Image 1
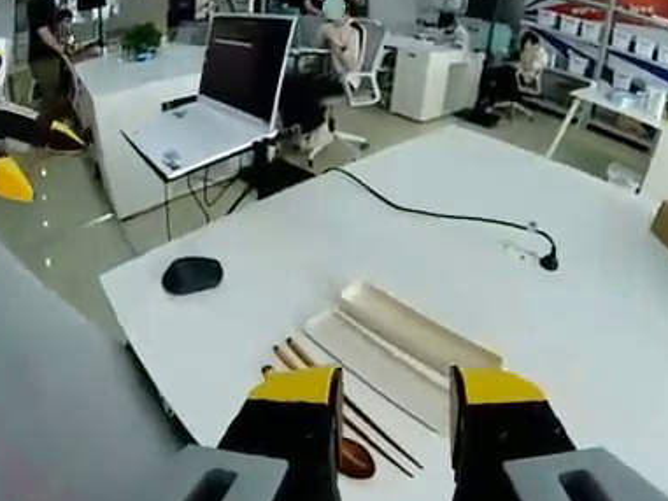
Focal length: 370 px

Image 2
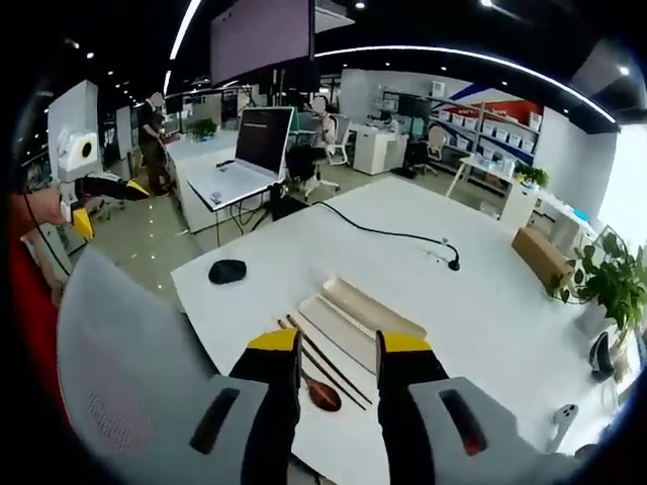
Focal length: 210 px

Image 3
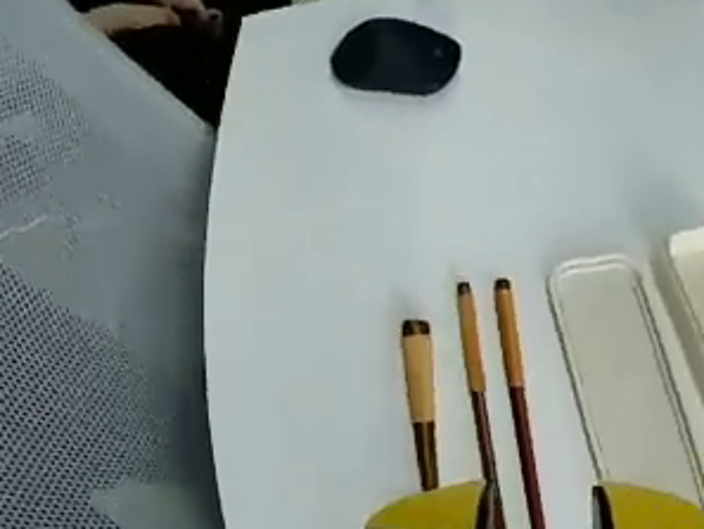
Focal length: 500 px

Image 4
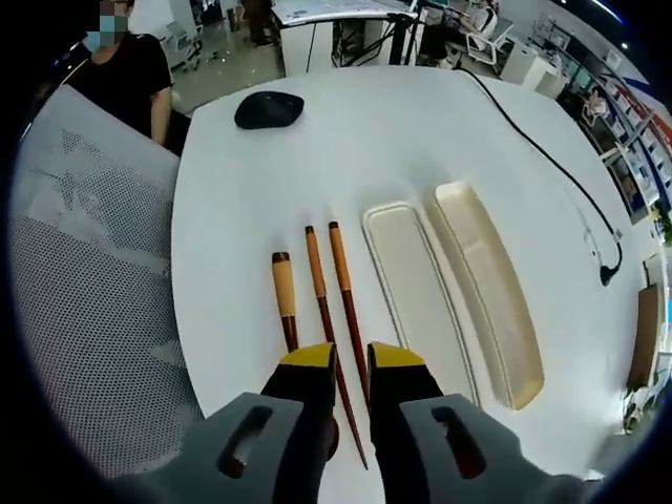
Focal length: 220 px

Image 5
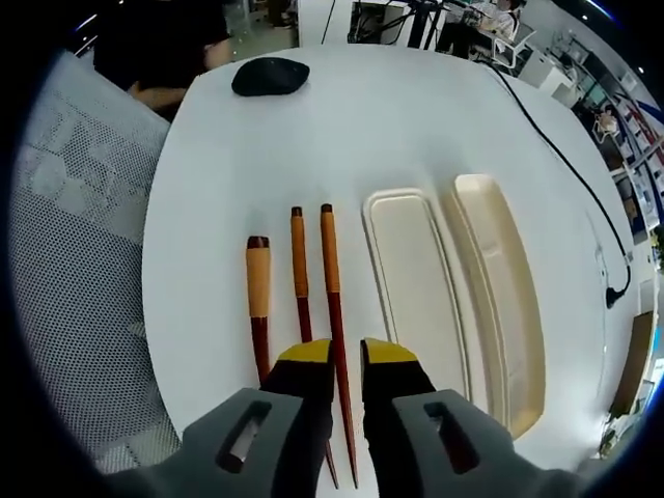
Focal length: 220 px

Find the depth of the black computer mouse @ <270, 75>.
0.2 metres
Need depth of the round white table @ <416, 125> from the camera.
0.2 metres
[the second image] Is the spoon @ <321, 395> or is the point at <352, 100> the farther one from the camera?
The point at <352, 100>
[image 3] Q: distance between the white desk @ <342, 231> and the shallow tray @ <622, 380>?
0.2 metres
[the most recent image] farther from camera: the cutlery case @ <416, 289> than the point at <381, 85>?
No
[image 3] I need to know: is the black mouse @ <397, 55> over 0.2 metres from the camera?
Yes
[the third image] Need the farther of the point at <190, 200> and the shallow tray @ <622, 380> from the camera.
The point at <190, 200>
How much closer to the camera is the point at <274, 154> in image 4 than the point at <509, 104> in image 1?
3.9 metres
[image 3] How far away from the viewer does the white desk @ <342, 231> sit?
0.3 metres
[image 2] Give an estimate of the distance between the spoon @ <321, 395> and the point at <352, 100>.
6.9 metres
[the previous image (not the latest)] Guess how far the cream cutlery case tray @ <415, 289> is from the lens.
0.2 metres
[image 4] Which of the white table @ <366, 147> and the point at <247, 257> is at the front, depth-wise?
The point at <247, 257>
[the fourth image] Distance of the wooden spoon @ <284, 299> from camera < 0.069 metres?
No
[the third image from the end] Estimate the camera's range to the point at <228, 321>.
0.3 metres
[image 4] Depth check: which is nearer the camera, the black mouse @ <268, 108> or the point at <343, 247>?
The point at <343, 247>
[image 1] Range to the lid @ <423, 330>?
0.5 metres
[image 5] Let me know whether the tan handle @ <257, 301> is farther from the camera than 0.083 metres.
Yes
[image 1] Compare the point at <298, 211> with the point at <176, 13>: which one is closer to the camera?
The point at <298, 211>
